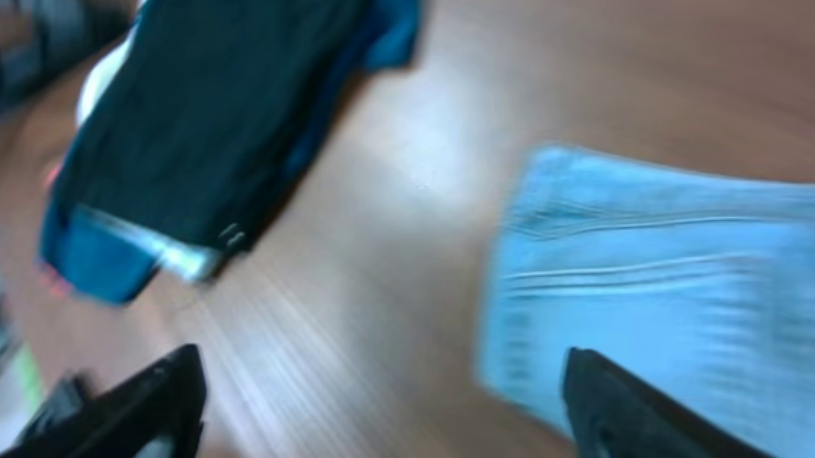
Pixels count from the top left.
The side-to-side move that centers the gripper on the shorts @ (686, 299) is 16.3 cm to the right.
The estimated depth of the shorts @ (686, 299) from the camera is 25.8 cm.
